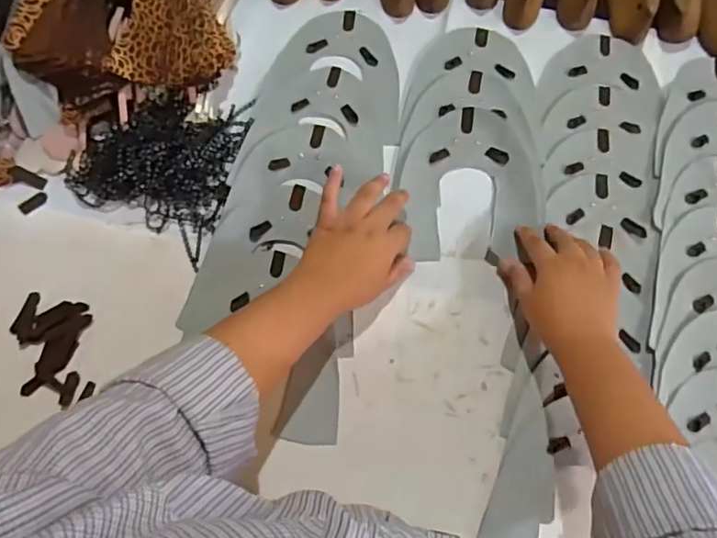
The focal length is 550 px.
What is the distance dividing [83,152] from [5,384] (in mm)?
228

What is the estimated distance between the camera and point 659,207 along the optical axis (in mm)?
560

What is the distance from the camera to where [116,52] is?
50.3cm

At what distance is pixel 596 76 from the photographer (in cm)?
60.5

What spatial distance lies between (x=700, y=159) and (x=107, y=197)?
606 millimetres

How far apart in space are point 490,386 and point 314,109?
32.8cm

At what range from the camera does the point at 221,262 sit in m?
0.512

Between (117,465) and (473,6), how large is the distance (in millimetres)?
587

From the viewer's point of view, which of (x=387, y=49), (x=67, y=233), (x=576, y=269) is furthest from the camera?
(x=387, y=49)

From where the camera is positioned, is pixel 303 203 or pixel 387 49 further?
pixel 387 49

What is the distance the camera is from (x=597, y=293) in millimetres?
457

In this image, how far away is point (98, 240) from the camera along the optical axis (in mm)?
520

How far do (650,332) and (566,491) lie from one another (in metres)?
0.164

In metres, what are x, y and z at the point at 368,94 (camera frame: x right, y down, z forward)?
(0.011, -0.189, 0.585)

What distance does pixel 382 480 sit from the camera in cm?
47.3

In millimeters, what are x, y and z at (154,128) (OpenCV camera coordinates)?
(-202, -139, 530)

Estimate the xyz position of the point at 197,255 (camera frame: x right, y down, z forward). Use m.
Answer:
(-0.155, -0.013, 0.522)

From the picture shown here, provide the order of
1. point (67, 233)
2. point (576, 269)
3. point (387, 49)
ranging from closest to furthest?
1. point (576, 269)
2. point (67, 233)
3. point (387, 49)

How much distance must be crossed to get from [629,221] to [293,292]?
0.348 meters

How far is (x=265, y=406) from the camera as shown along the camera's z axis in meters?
0.483

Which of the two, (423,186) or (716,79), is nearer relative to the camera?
(423,186)

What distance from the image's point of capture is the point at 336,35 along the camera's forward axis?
0.605 metres

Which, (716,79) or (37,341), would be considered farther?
(716,79)
